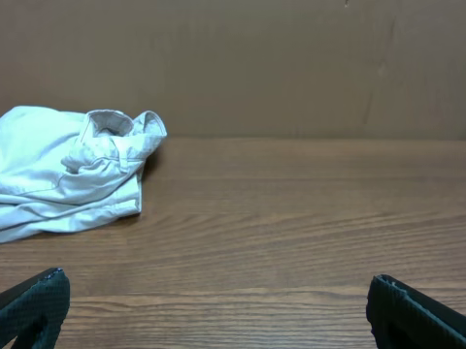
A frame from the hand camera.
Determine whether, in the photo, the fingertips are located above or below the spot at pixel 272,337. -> In the photo, the fingertips are above the spot at pixel 272,337.
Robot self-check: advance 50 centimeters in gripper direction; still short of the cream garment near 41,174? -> no
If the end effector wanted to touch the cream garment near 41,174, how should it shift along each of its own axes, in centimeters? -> Move the gripper 22 centimeters to the left, 9 centimeters down and 27 centimeters forward.
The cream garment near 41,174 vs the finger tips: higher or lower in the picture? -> In the picture, the cream garment near 41,174 appears higher than the finger tips.
